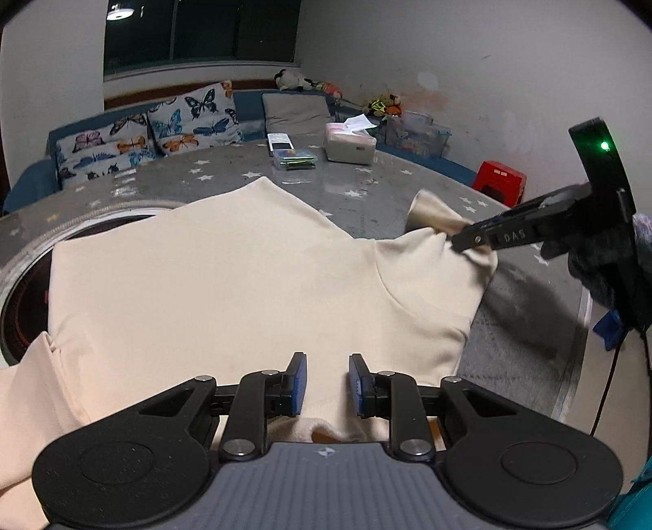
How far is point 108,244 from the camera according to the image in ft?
0.820

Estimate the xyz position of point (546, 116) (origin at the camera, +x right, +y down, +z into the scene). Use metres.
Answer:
(1.410, -1.101, 1.353)

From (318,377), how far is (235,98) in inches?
88.42

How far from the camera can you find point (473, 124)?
1765 millimetres

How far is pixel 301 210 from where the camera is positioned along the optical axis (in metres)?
0.318

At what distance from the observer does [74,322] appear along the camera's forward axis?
16.8 cm

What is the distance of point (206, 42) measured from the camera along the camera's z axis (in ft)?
6.383

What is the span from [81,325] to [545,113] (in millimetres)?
2285

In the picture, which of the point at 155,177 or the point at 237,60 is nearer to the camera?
the point at 155,177

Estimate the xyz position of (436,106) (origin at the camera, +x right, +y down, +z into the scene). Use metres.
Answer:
(0.815, -1.363, 1.904)

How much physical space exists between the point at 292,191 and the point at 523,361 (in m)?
0.331

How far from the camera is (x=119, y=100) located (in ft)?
4.787

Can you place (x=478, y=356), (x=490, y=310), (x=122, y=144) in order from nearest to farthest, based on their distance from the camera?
(x=478, y=356), (x=490, y=310), (x=122, y=144)

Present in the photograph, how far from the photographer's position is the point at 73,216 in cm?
30.0

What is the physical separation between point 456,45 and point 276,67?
1755mm

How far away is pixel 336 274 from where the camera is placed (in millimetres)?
236

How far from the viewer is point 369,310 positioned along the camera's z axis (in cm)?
21.2

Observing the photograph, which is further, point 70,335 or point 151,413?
point 70,335

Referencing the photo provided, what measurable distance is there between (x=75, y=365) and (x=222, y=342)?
106 millimetres

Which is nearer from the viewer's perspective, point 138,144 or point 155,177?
point 155,177

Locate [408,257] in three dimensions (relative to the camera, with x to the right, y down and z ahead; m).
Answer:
(0.070, -0.025, 0.259)

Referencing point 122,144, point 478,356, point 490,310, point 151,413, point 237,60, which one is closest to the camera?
point 151,413

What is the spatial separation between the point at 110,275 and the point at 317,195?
265 mm
